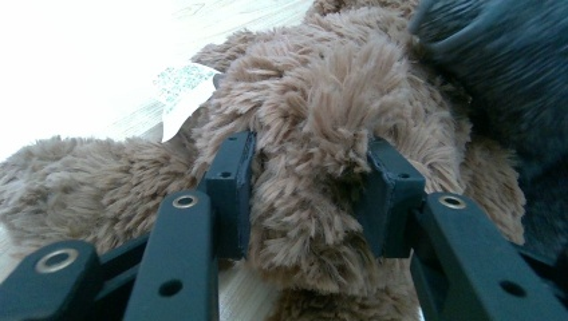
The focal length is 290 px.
larger camera distance the pale bench near 81,60 or the surface at 324,222 = The pale bench near 81,60
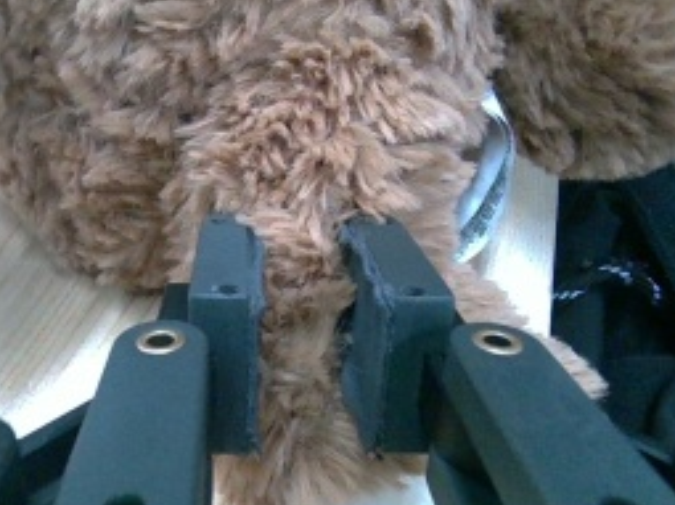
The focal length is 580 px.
larger camera distance the brown plush toy near 268,93 or the surface at 512,342 = The brown plush toy near 268,93
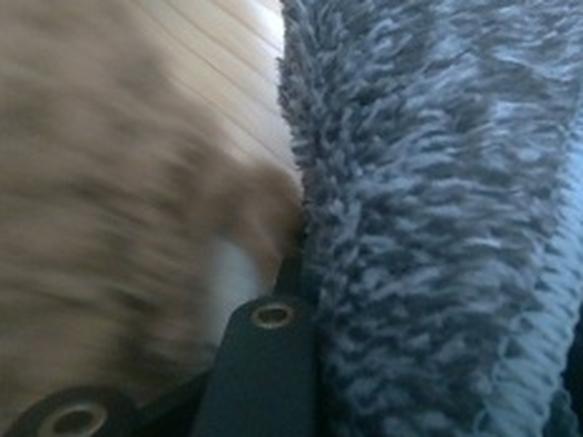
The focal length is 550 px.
larger camera distance the surface at 152,38 or the surface at 478,337 = The surface at 152,38
